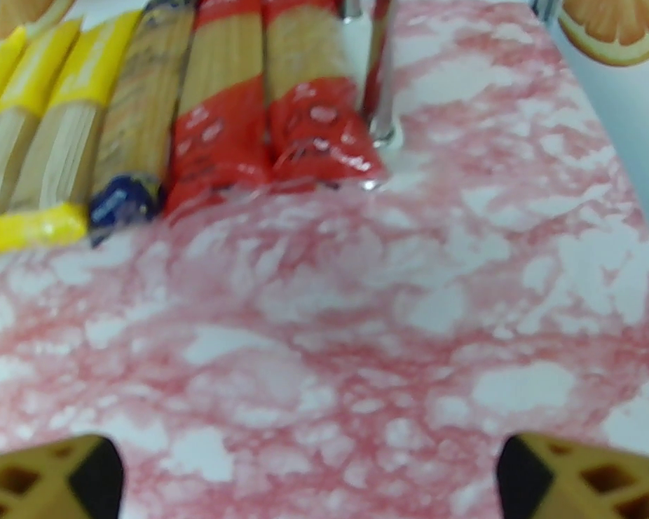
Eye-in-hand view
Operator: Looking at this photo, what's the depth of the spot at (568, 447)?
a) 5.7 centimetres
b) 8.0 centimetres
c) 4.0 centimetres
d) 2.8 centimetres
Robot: b) 8.0 centimetres
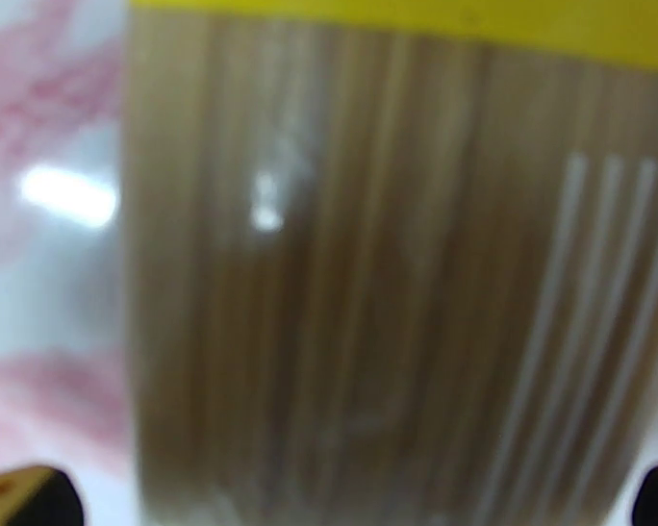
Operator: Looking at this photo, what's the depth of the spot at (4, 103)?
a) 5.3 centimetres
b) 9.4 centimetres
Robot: b) 9.4 centimetres
